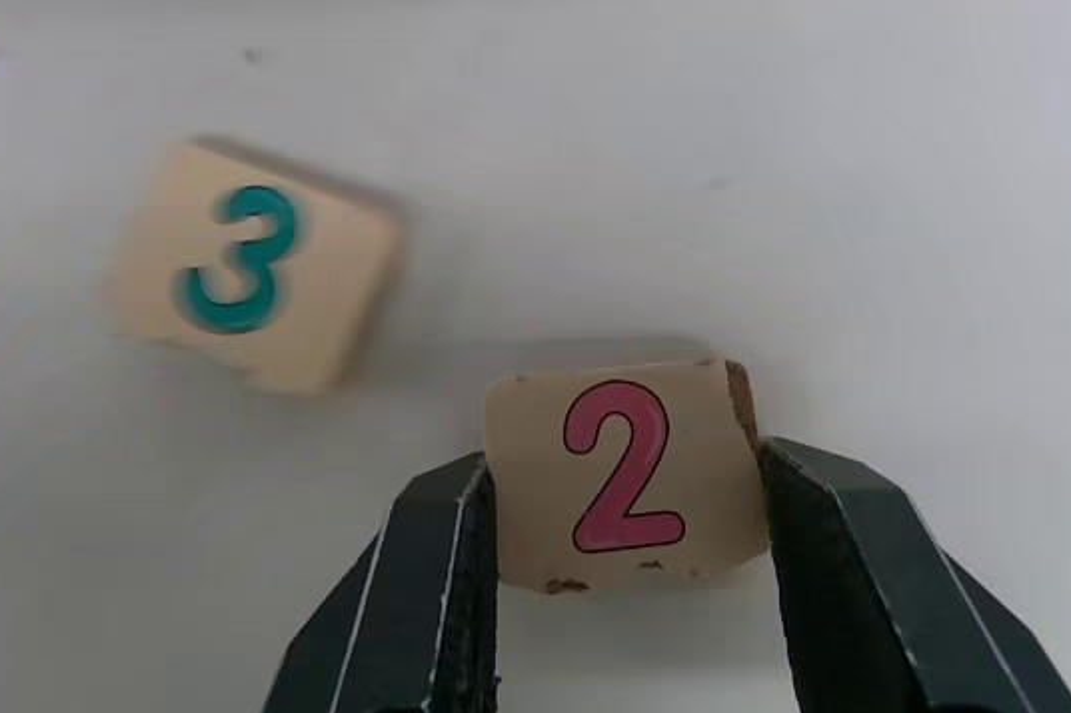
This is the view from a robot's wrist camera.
How wide is the small wooden tile at x=254, y=268 from the gripper's point of view? (in mm) Roughly is fine. Number only.
=> 37
Along the viewing direction, how far away is the small wooden tile at x=254, y=268? (in mm) Roughly is fine. Number only.
=> 109
